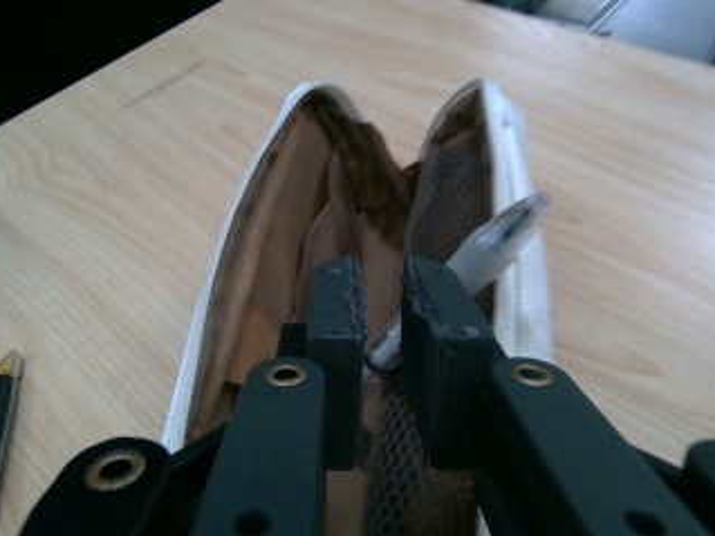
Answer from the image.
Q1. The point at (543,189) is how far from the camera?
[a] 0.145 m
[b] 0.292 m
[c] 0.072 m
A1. [b] 0.292 m

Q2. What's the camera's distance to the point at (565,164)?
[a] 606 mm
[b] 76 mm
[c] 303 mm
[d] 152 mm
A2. [c] 303 mm

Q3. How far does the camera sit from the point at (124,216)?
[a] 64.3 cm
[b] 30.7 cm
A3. [b] 30.7 cm

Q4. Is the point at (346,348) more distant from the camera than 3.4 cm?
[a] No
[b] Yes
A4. [b] Yes

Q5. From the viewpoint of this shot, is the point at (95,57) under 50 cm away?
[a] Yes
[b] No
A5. [b] No

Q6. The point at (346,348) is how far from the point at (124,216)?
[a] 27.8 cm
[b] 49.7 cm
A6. [a] 27.8 cm

